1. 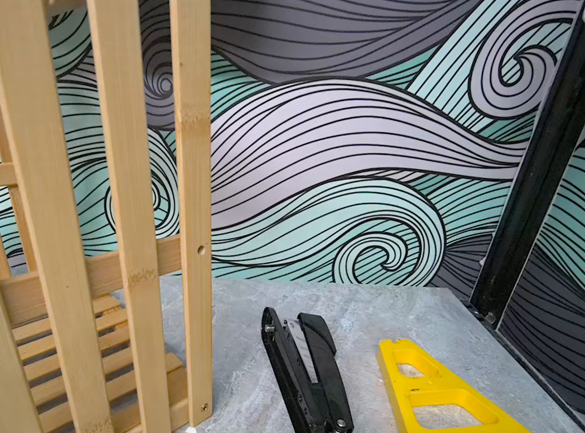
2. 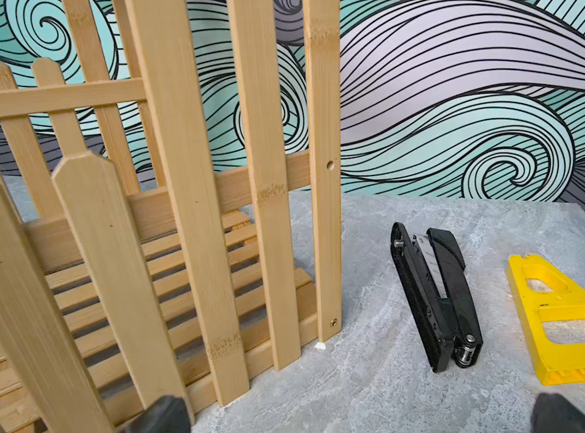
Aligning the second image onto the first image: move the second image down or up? Down
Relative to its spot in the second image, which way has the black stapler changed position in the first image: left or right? Left
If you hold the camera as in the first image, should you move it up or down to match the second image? Down
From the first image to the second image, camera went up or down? Down
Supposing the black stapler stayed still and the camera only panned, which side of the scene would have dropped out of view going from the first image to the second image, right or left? Right
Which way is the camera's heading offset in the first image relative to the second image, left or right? Right
